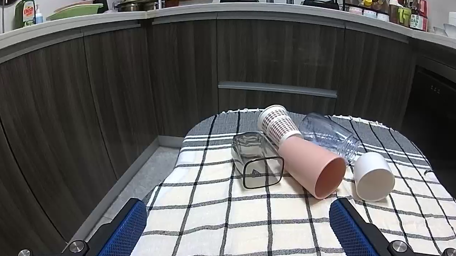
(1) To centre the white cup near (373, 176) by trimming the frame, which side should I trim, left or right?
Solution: Left
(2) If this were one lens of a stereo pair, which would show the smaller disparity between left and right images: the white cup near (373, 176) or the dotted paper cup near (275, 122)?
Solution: The dotted paper cup
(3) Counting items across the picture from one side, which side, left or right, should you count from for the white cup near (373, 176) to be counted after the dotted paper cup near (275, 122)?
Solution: Left
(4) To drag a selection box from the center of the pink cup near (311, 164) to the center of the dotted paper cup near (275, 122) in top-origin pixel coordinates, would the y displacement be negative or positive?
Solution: Negative
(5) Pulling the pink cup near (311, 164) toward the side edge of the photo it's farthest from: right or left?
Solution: Left
